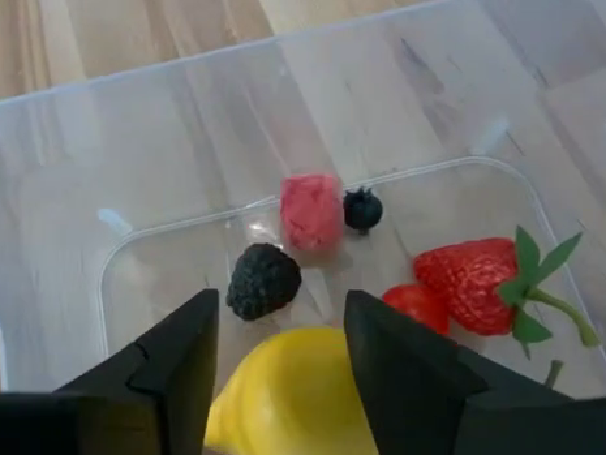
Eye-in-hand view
Estimate the distance between the fingertips and the dark berry near x=262, y=279. Measure in cm. Return JSON.
Answer: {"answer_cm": 2.7}
